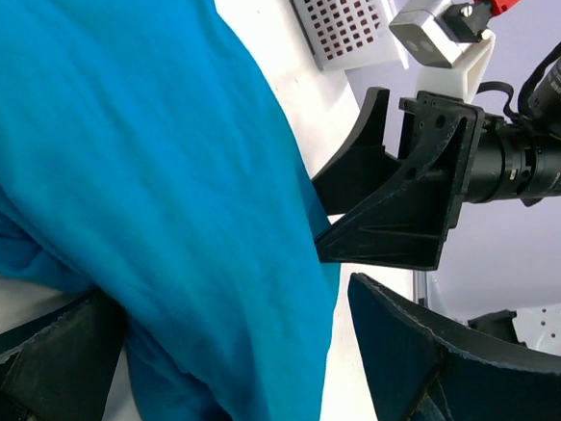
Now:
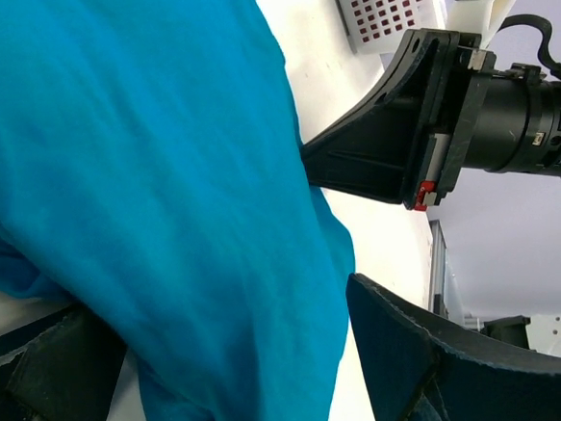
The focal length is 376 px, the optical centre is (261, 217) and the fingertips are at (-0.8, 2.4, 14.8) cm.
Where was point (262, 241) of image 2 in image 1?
[243, 229]
